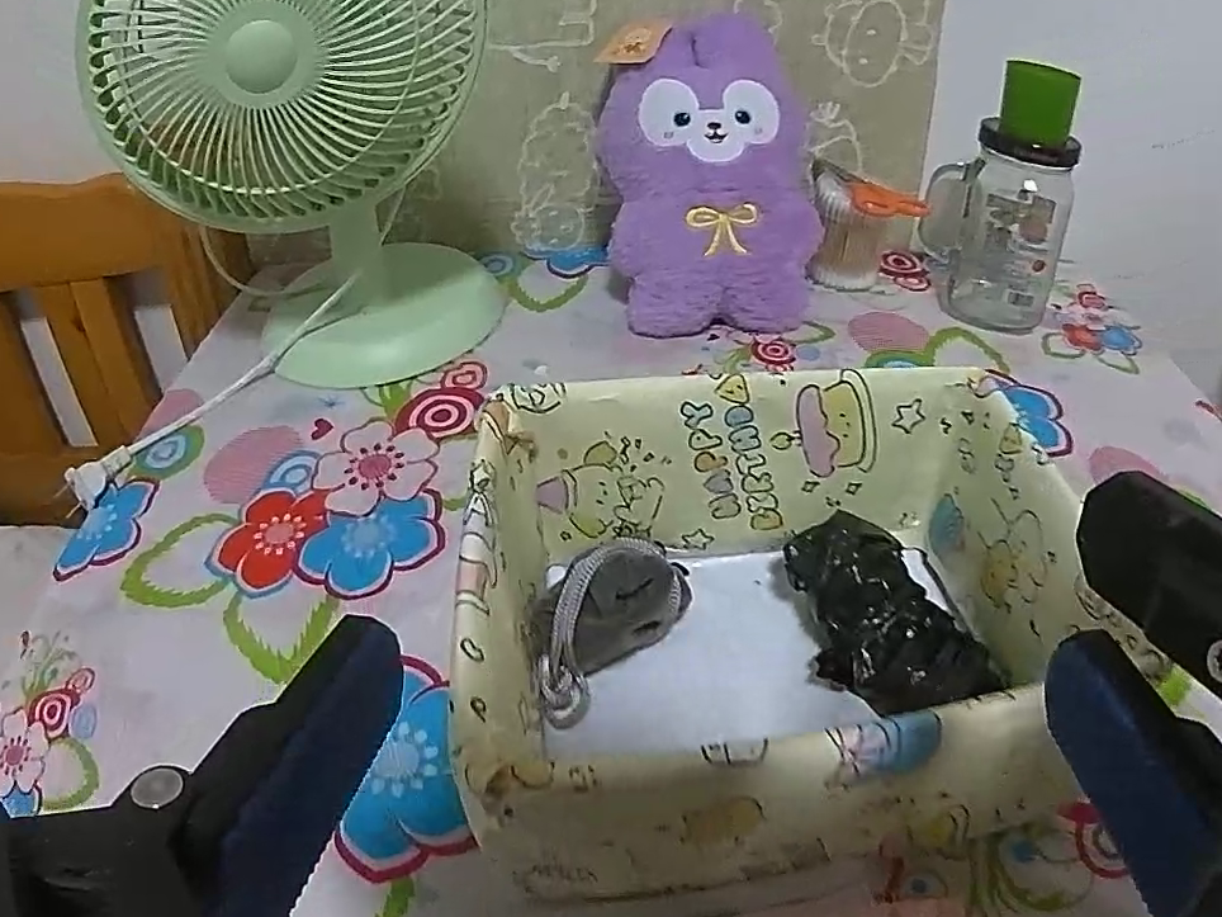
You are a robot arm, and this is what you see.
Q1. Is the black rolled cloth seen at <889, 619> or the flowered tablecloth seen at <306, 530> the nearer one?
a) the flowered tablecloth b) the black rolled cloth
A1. b

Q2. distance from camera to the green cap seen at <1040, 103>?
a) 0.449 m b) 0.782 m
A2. a

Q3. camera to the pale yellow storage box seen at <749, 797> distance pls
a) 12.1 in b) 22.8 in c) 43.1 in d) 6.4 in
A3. d

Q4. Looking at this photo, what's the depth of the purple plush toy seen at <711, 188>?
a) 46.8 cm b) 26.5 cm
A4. a

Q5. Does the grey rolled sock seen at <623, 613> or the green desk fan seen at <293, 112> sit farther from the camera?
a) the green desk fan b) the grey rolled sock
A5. a

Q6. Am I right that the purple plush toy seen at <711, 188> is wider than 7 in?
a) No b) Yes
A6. a

